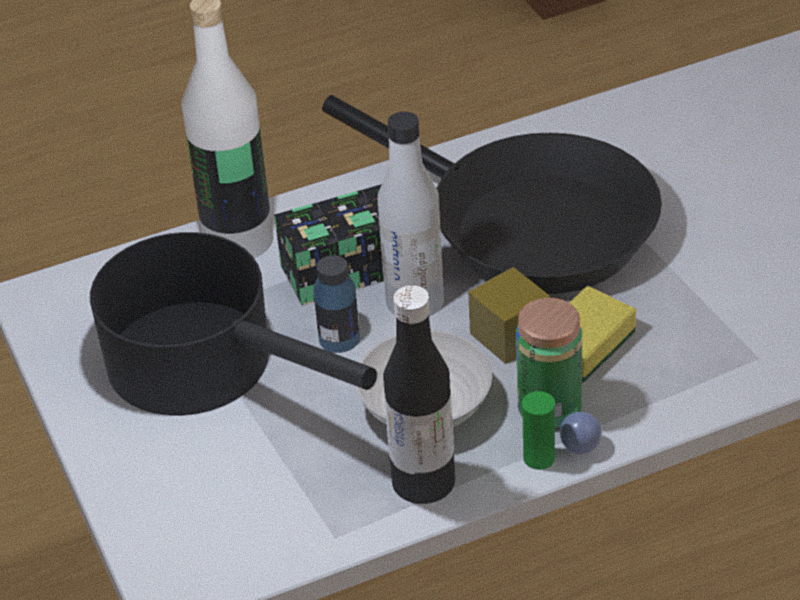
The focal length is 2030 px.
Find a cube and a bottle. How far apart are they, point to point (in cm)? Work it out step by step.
Cube: pixel (500, 311), depth ≈ 199.5 cm
Bottle: pixel (409, 217), depth ≈ 198.7 cm
Difference in the image plane ≈ 12.8 cm
Depth difference = 199.5 - 198.7 = 0.8 cm
Total distance = √(difference in the image plane² + depth difference²) = √(12.8² + 0.8²) = 12.8 cm
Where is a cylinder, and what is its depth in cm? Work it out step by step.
Pixel: (538, 430)
Edges: (523, 430), (554, 430)
Apparent size = 554 - 523 = 31 px
Actual size ≈ 2.9 cm
Depth = focal length × actual size / apparent size = 2030 × 2.9 / 31 = 189.9 cm
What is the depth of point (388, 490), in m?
1.904
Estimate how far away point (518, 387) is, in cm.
194.0
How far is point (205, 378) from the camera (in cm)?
196.3
